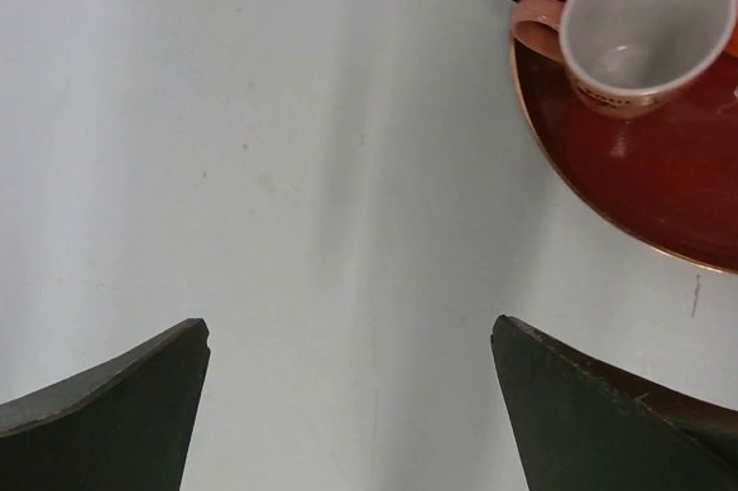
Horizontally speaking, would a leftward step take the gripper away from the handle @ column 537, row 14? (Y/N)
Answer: Y
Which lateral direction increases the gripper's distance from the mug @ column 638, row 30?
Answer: Left
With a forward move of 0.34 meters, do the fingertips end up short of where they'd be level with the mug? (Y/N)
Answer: N
